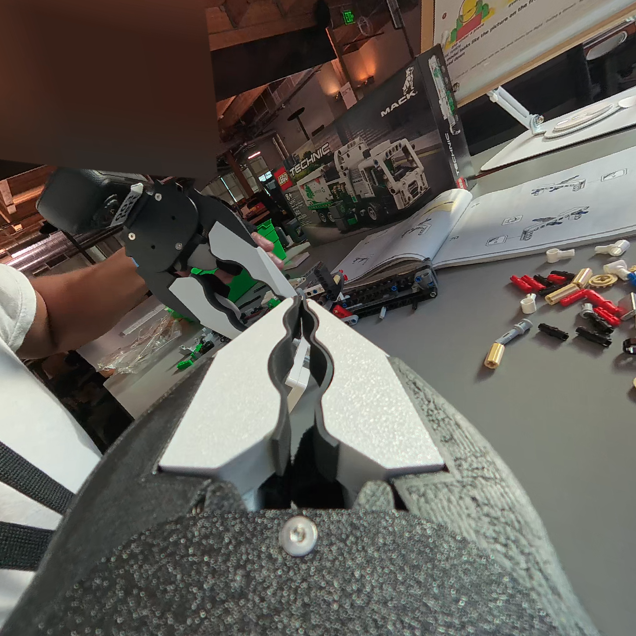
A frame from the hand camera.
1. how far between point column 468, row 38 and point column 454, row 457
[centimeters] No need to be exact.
59 cm
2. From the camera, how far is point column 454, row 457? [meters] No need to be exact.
0.07 m
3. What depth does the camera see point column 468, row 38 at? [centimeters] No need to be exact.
44 cm
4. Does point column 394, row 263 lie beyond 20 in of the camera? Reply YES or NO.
NO
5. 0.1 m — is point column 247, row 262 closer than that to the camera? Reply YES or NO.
NO
